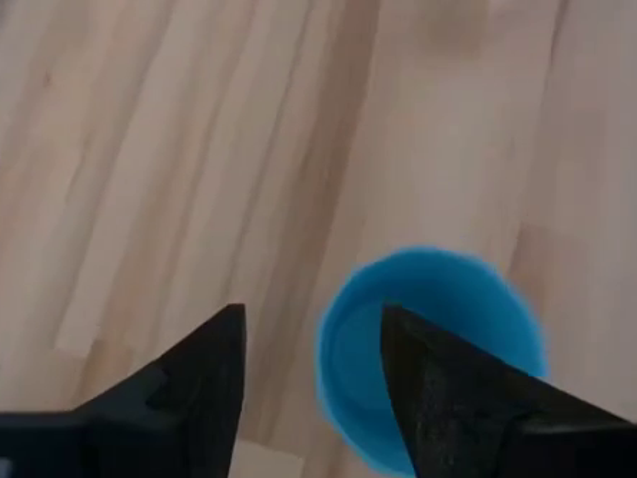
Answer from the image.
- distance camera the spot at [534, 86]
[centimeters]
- About 31.6 cm from the camera.
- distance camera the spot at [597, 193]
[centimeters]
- About 30.1 cm from the camera.
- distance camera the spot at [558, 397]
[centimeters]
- About 6.7 cm from the camera.
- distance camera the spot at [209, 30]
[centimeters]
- About 31.5 cm from the camera.
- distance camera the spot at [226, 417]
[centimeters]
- About 8.1 cm from the camera.
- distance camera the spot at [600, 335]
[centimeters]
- About 28.1 cm from the camera.
